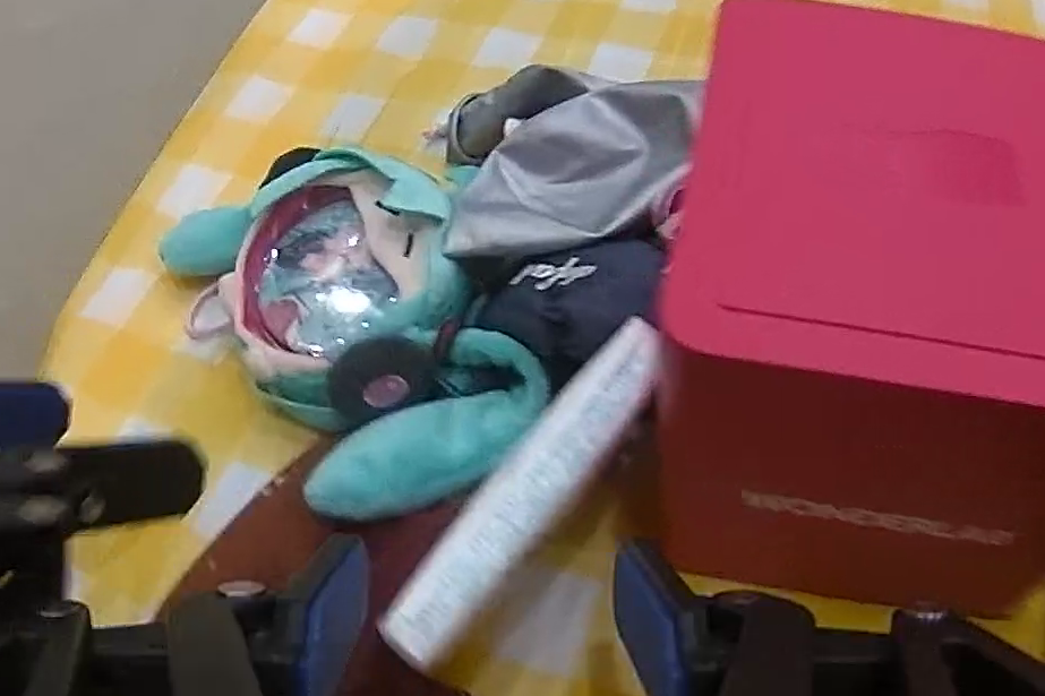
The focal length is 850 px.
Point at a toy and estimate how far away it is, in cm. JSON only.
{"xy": [339, 294], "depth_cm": 29.5}
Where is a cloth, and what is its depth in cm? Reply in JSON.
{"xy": [584, 166], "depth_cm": 29.5}
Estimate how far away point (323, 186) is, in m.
0.316
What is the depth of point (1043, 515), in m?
0.157
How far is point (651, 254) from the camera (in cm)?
26.6
